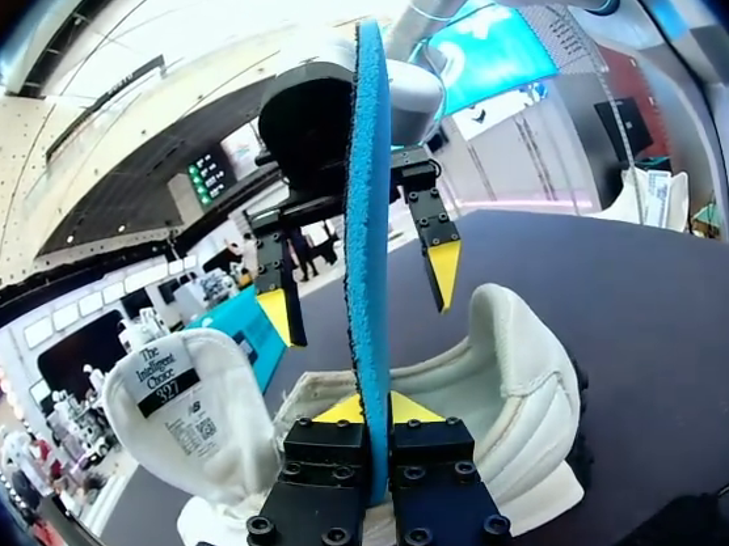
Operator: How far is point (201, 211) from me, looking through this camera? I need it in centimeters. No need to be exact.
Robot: Looks like 619 centimeters.
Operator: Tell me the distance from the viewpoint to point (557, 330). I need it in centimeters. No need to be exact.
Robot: Point (557, 330) sits about 21 centimeters away.
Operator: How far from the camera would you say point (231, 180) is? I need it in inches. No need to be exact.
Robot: 241 inches.
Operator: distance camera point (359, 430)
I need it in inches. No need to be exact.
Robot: 3 inches or so.
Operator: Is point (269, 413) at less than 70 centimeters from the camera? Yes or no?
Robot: yes
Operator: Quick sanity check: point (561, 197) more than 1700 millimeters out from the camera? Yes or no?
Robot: yes
